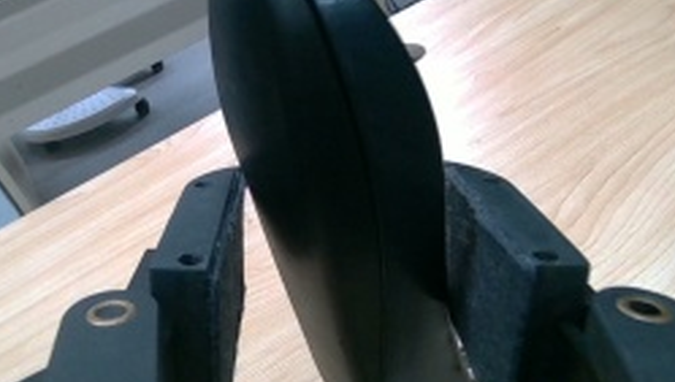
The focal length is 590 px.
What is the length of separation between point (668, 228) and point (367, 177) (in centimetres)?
32.7

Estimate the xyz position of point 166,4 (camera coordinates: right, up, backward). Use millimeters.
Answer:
(-439, 480, -1458)

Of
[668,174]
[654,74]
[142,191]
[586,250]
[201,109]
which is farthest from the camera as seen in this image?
[201,109]

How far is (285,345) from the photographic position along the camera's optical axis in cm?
34.5

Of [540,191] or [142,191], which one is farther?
[142,191]

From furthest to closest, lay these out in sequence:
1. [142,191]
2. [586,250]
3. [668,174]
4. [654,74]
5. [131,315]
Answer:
1. [142,191]
2. [654,74]
3. [668,174]
4. [586,250]
5. [131,315]

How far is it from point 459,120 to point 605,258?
17.5 centimetres

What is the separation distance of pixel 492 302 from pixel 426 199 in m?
0.017

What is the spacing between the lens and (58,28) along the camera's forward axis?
131.7 centimetres

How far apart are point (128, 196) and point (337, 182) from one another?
46.2cm

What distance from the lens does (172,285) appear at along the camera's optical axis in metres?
0.071

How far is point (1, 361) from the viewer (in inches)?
15.10

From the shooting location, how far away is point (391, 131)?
0.269 feet

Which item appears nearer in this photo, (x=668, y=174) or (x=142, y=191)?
(x=668, y=174)

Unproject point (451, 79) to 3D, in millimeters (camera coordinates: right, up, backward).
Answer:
(100, 100, -537)

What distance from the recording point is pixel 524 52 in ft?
1.780

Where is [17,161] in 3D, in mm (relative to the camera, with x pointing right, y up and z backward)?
(-930, 86, -1618)

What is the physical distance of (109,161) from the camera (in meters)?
1.760

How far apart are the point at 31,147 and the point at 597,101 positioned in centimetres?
193.7

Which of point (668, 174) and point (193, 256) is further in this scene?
point (668, 174)

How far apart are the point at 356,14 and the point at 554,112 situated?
1.365ft

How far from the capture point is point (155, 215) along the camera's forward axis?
18.69 inches

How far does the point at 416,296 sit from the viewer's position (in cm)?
9.0
